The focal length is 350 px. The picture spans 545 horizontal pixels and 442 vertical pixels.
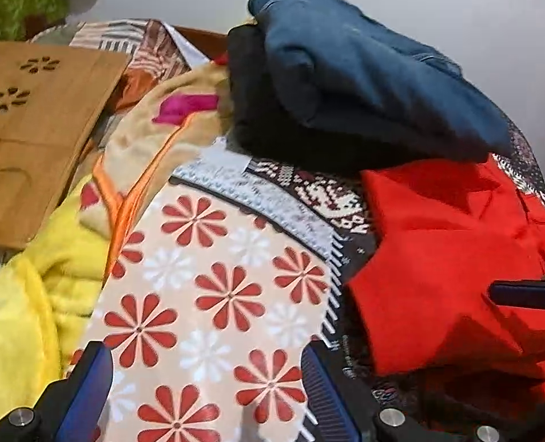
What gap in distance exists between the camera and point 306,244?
247 mm

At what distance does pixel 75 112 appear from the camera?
44.6 centimetres

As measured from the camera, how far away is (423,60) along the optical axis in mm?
343

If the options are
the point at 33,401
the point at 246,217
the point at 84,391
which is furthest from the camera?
the point at 246,217

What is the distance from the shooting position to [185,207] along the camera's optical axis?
216mm

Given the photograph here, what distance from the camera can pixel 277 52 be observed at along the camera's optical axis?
24.7cm

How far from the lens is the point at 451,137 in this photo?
27.8cm

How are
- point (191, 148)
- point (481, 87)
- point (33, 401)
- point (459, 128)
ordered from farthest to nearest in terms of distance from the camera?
point (481, 87)
point (191, 148)
point (459, 128)
point (33, 401)

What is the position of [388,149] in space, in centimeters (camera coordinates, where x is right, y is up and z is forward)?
(10.6, 6.5, 30.5)

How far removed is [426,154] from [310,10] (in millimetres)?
166

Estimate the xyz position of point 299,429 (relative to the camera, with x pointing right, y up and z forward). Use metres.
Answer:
(0.018, -0.104, 0.156)

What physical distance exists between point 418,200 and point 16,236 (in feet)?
1.307

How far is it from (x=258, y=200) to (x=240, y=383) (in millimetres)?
128

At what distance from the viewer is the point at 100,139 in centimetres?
48.6

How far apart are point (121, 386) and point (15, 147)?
37.9 centimetres

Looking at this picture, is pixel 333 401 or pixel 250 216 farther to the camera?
pixel 250 216

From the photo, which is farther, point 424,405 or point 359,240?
point 359,240

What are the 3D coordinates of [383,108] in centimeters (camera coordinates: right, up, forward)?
(9.2, 9.2, 26.7)

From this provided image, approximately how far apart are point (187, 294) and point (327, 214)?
15.2cm

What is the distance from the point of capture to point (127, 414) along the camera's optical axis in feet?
0.451

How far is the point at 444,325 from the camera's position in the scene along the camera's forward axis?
191 mm

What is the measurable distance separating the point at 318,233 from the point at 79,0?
5.130ft

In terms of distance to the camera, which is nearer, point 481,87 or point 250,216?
point 250,216
